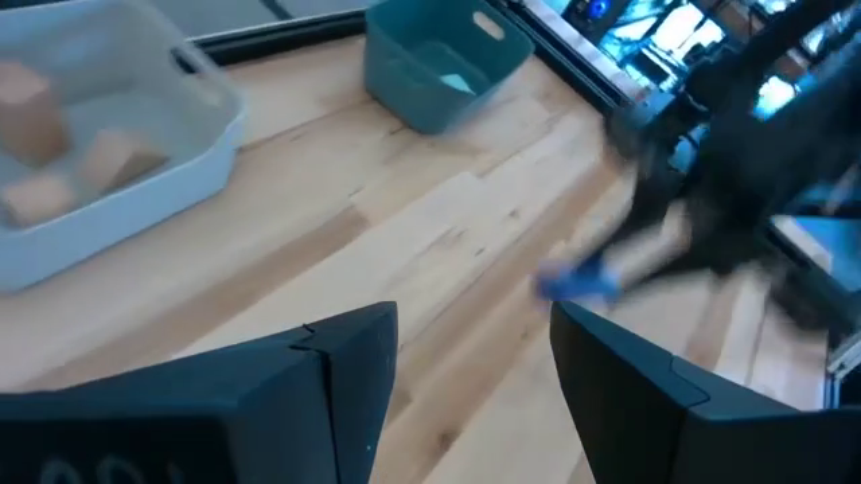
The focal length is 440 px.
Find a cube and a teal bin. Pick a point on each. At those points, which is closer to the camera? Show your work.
Cube: pixel (34, 136), depth: about 29.2 cm
Teal bin: pixel (447, 47), depth: about 59.8 cm
Compare the depths: 29.2 < 59.8
Closer: cube
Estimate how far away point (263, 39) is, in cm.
45.3
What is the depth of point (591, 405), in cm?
8.4
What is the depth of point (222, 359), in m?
0.061
